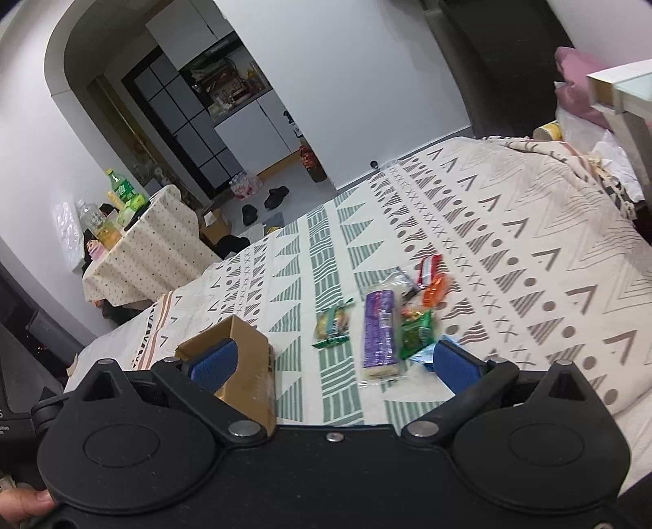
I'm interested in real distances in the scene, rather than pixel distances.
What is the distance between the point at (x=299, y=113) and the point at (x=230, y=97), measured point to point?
1.59 m
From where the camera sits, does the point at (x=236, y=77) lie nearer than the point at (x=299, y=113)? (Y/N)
N
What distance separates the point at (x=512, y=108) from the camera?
0.55 m
